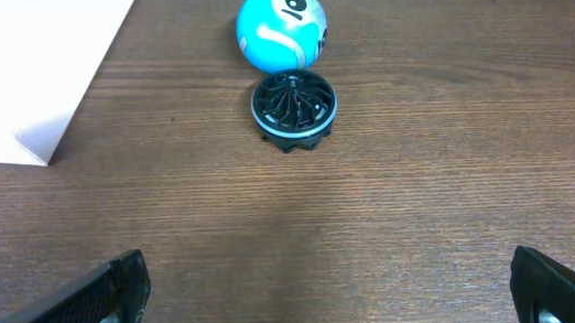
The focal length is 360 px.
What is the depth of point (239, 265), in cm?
18.9
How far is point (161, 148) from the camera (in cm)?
22.8
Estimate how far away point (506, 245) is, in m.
0.198
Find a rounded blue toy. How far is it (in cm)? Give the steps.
Position in the image: (282, 23)
Edge pixels: (237, 28), (326, 28)
Apparent span = 326 - 237 = 89 px
Physical span ≈ 5.7 cm
Depth = focal length · physical span / apparent span = 360 · 5.7 / 89 = 23.1 cm
